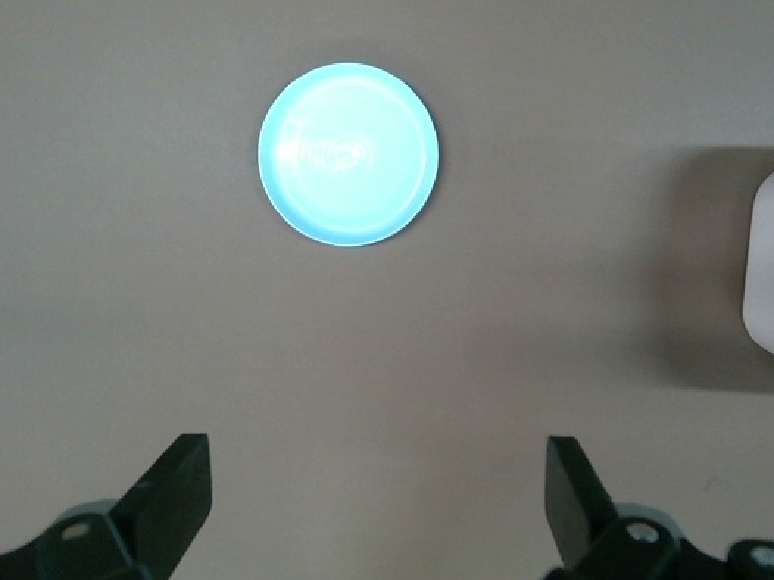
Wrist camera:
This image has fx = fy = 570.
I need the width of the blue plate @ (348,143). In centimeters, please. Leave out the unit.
18.5
